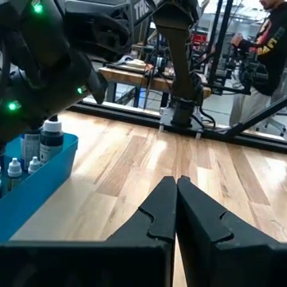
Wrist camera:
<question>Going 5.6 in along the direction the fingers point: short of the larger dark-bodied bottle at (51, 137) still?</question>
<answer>yes</answer>
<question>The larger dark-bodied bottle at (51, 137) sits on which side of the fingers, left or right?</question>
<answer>left</answer>
